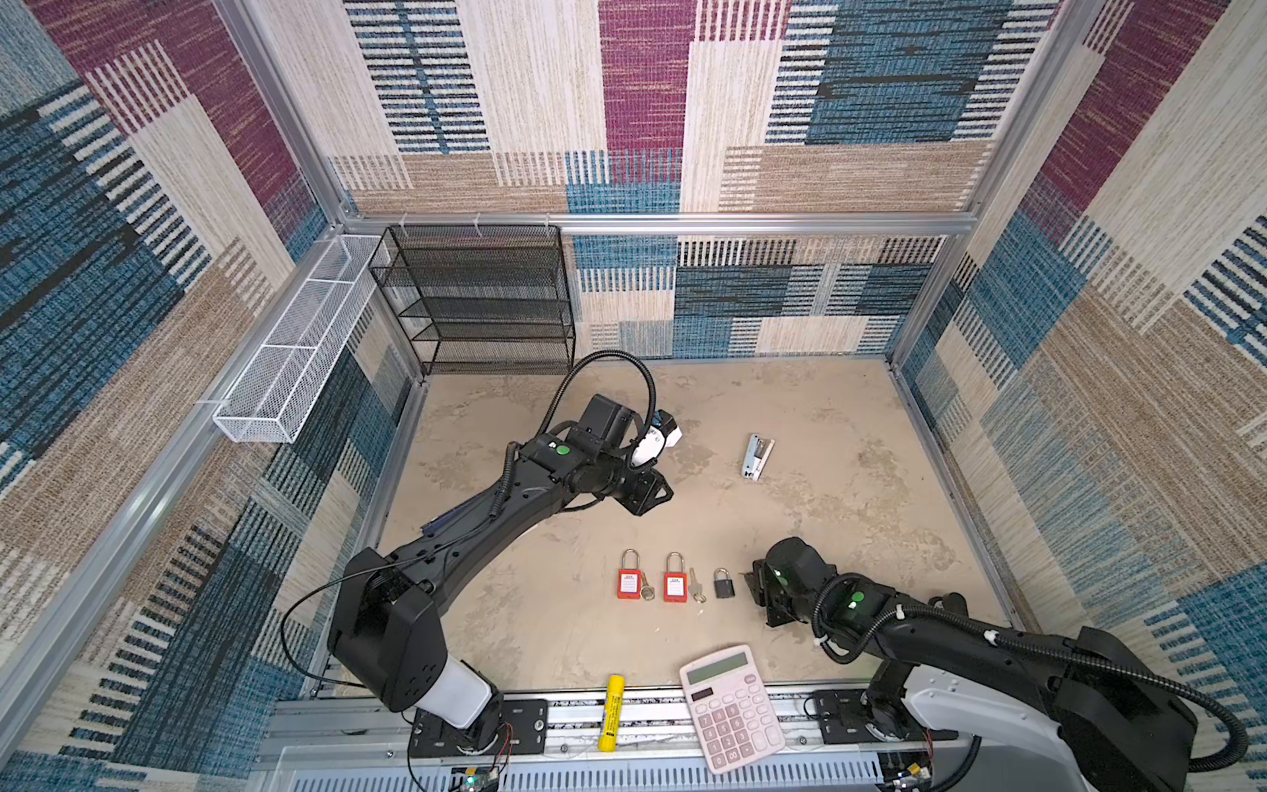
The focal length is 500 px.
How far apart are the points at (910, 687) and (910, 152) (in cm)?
87.0
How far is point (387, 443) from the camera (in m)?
1.131
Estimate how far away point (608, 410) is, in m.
0.632
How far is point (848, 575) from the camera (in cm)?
67.2
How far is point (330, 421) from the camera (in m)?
0.918
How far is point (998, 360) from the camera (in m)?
0.935
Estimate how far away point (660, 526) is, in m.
0.957
